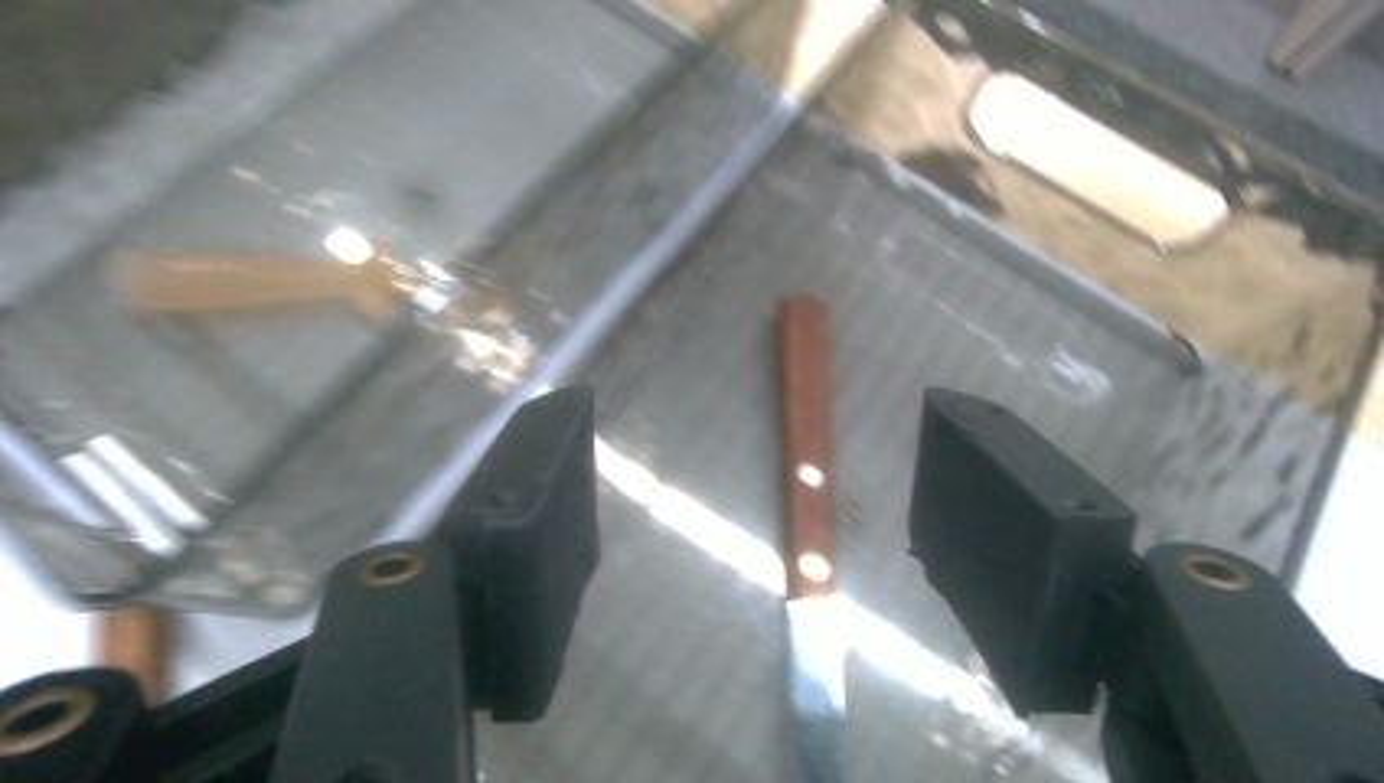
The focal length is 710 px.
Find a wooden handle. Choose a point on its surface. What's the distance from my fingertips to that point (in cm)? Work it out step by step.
Where the fingertips would meet: at (747, 433), depth ≈ 11.2 cm
Wooden handle: at (804, 321), depth ≈ 23.0 cm
Forward = object depth - fingertip depth = 23.0 - 11.2 = 11.8 cm
Right of the fingertips ≈ 2.8 cm
Down from the fingertips ≈ -2.9 cm
Distance = √(forward² + right² + down²) = √(11.8² + 2.8² + (-2.9)²) = 12.5 cm
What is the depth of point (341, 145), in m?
0.261
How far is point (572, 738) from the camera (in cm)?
19.7
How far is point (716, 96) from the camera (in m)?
0.220
